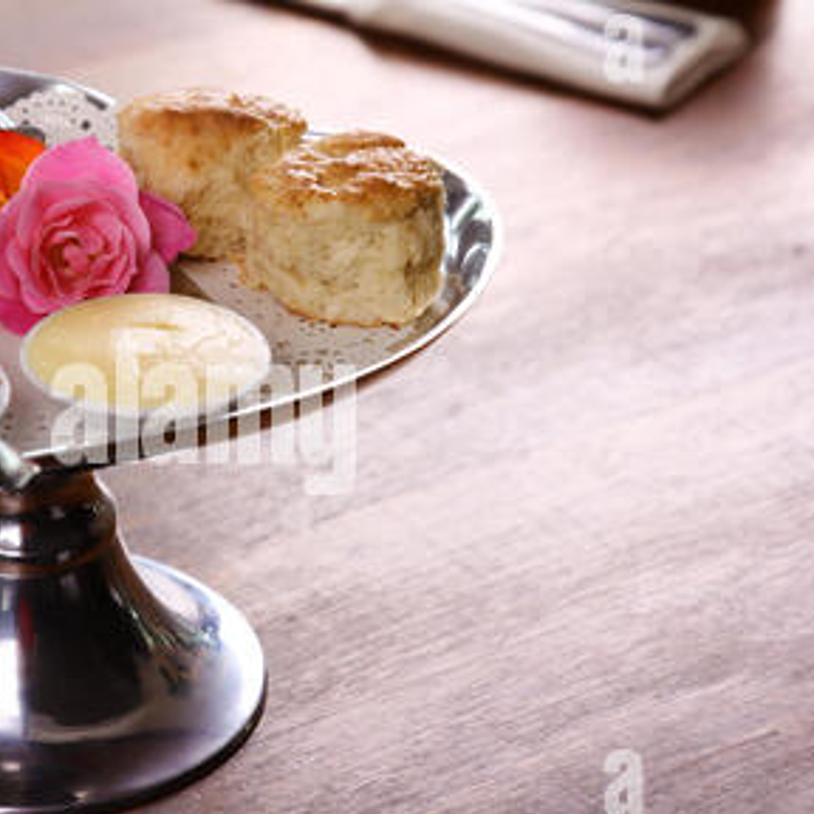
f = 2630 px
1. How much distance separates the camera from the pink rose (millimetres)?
816
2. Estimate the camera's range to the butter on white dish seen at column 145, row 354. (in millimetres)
781
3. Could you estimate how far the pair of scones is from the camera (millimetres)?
820
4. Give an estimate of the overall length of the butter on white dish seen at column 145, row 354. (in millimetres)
74
